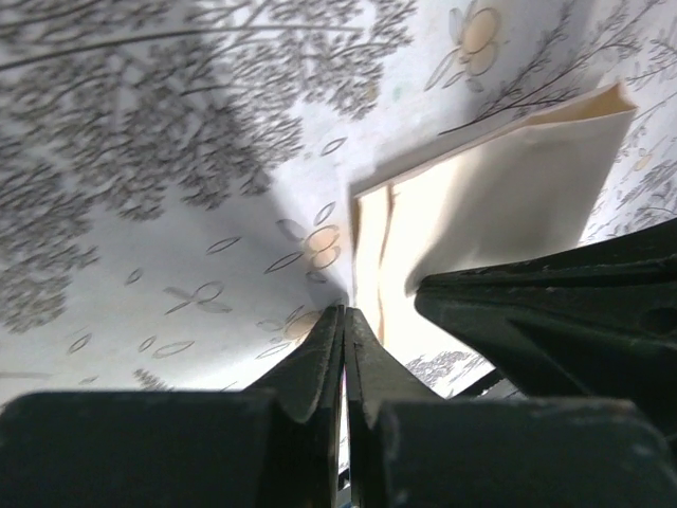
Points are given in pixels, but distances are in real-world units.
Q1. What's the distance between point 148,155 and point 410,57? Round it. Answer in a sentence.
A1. The direct distance between point 148,155 and point 410,57 works out to 6cm.

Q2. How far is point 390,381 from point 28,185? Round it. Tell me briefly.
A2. distance from point 390,381 to point 28,185 is roughly 7cm

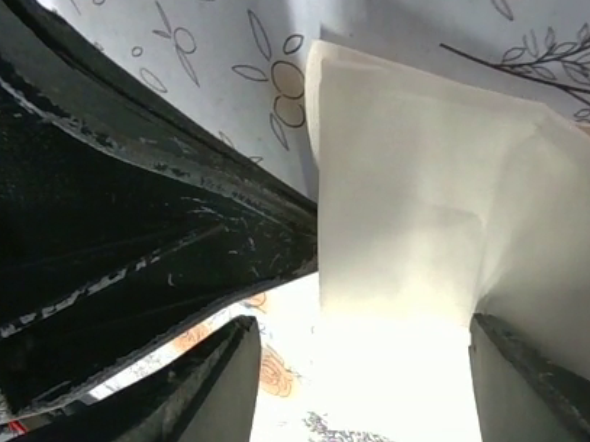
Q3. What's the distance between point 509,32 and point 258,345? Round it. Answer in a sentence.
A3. The direct distance between point 509,32 and point 258,345 works out to 9cm.

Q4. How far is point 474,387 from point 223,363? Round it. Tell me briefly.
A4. distance from point 474,387 to point 223,363 is roughly 6cm

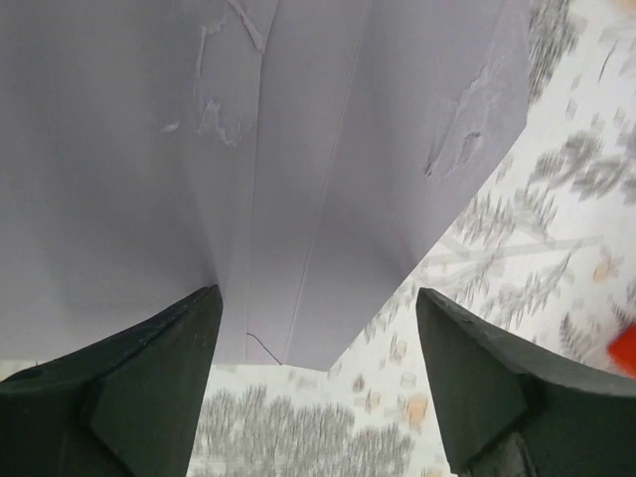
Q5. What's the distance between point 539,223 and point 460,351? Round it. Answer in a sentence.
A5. The direct distance between point 539,223 and point 460,351 works out to 10cm.

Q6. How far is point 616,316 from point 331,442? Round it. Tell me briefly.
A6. distance from point 616,316 to point 331,442 is roughly 16cm

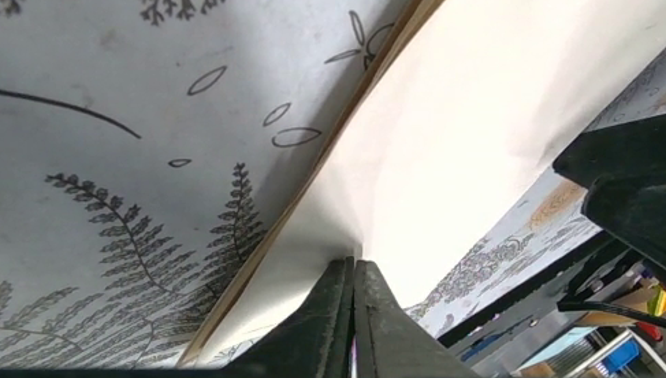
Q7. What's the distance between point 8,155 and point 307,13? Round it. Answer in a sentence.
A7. The direct distance between point 8,155 and point 307,13 works out to 4cm.

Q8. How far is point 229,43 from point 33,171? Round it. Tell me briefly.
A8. distance from point 229,43 to point 33,171 is roughly 3cm

